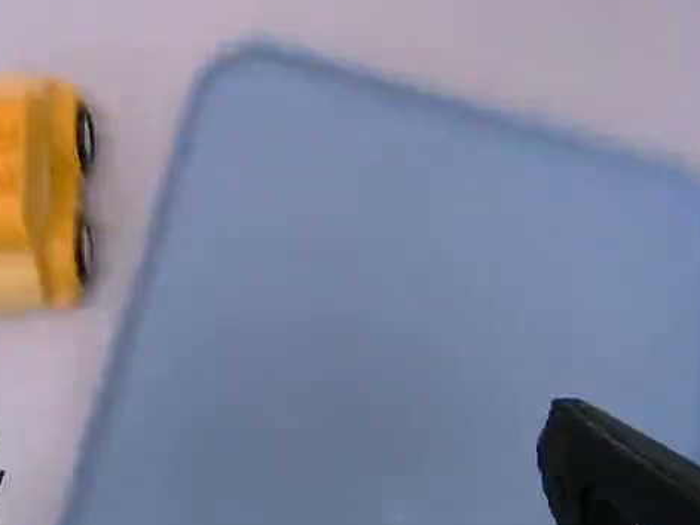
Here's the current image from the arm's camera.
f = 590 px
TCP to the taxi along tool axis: 120 millimetres
